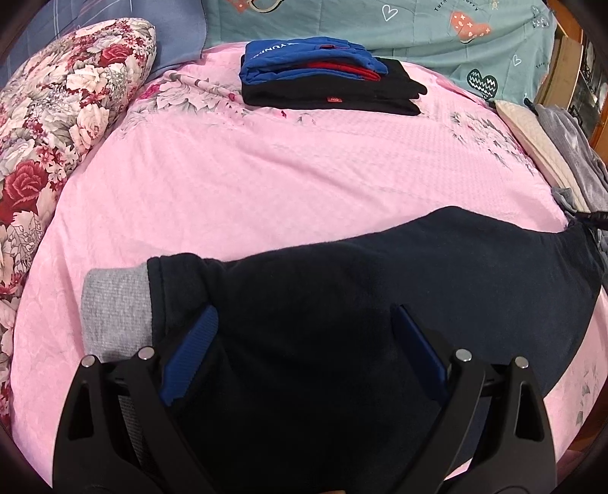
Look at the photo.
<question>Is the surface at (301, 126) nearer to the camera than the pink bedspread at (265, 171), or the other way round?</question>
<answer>pink bedspread at (265, 171)</answer>
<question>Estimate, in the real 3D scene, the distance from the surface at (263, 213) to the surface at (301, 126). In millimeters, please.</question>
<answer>139</answer>
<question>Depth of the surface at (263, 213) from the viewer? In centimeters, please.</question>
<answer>17.5</answer>
